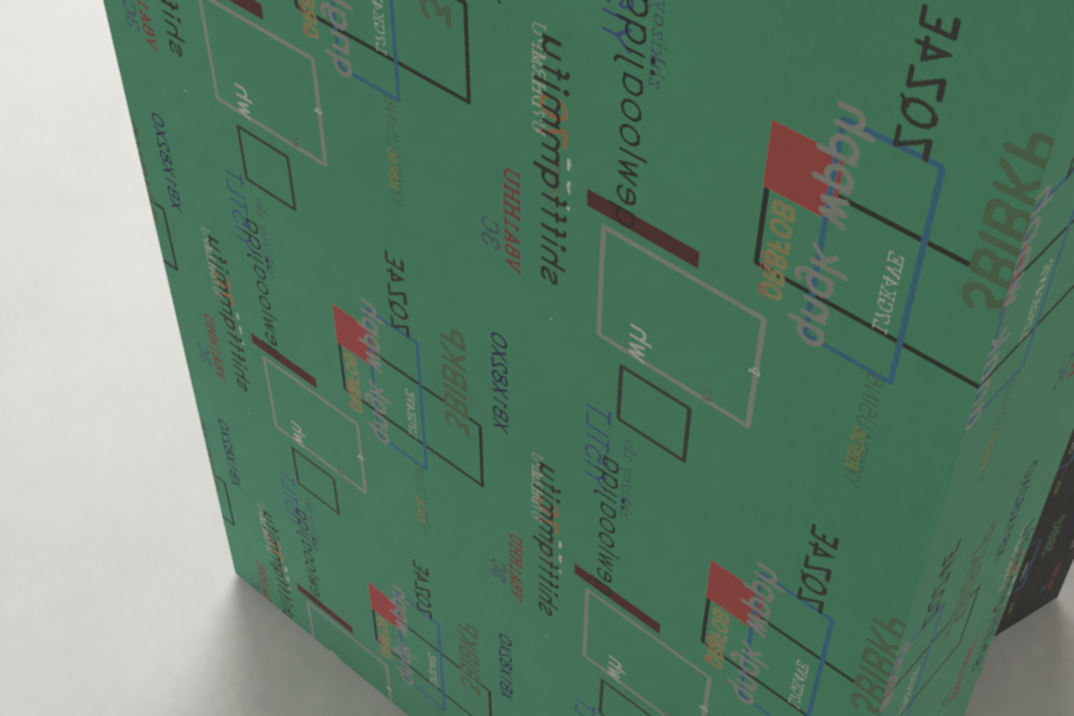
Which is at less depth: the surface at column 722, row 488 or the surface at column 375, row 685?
Should be the surface at column 722, row 488.

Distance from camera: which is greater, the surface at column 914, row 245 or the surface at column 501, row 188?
The surface at column 501, row 188 is further.

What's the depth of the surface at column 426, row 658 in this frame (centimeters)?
Somewhere near 38.6 centimetres.

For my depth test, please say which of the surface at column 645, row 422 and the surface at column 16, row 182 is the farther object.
The more distant is the surface at column 16, row 182.

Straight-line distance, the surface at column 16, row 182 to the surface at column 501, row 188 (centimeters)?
36.9 centimetres or so.

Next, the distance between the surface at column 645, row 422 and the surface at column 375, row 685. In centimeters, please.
The distance is about 18.8 centimetres.

